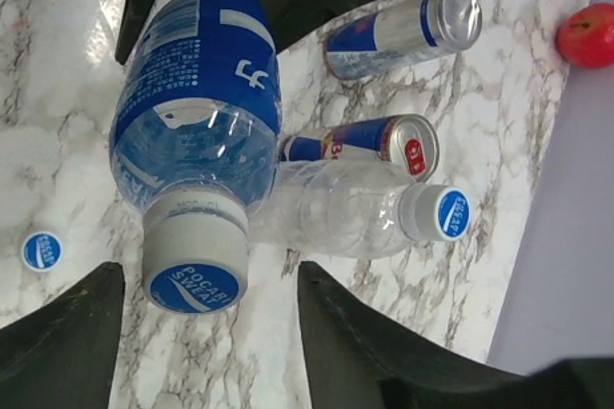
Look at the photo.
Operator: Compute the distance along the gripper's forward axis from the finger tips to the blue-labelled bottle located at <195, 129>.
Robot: Looks like 0.036 meters.
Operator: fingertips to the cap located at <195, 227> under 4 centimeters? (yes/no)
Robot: yes
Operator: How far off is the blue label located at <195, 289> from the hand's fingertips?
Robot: roughly 0.008 meters
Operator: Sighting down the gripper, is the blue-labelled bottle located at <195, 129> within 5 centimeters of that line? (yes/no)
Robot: yes
